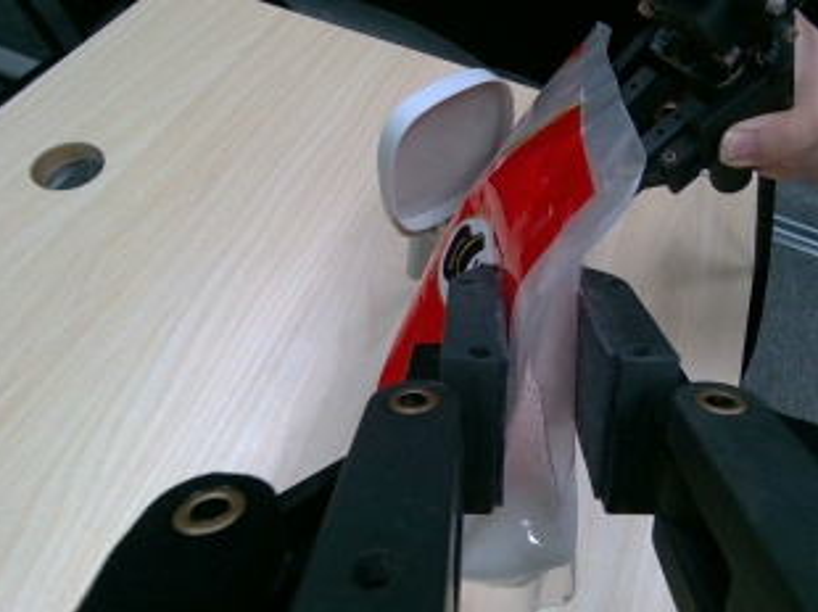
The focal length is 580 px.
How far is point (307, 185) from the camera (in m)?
0.443
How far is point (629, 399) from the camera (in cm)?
8.3
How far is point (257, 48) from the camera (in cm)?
51.8
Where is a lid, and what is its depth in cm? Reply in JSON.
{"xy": [447, 127], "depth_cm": 26.8}
